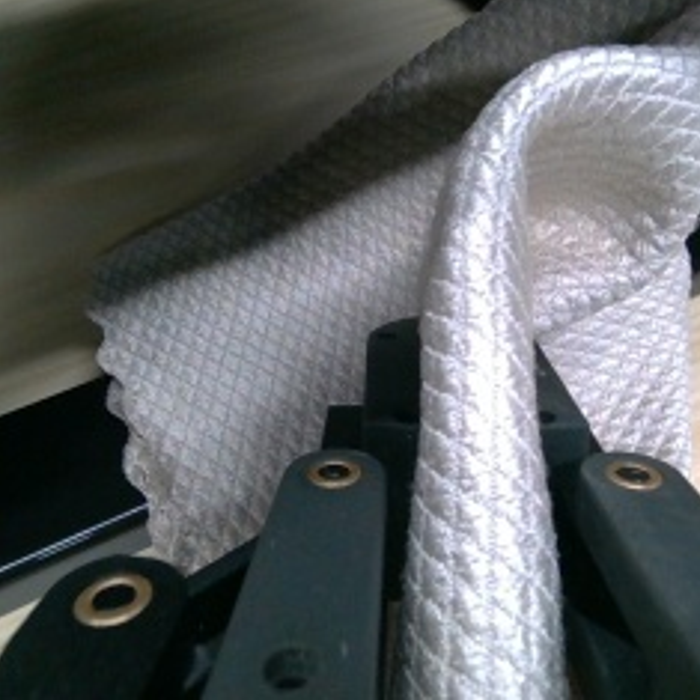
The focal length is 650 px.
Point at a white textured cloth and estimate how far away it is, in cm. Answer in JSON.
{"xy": [490, 210], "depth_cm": 8.6}
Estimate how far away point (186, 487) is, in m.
0.10
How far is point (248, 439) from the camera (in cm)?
10.4
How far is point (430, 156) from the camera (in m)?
0.14
